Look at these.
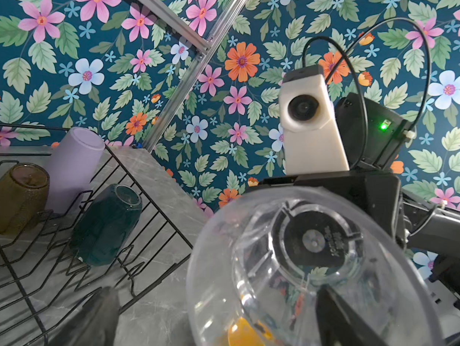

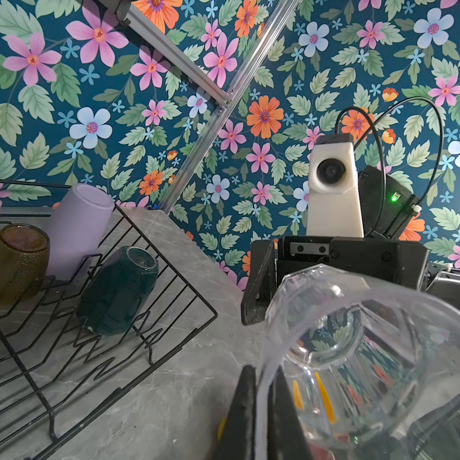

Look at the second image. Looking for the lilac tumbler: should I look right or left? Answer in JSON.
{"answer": "left"}
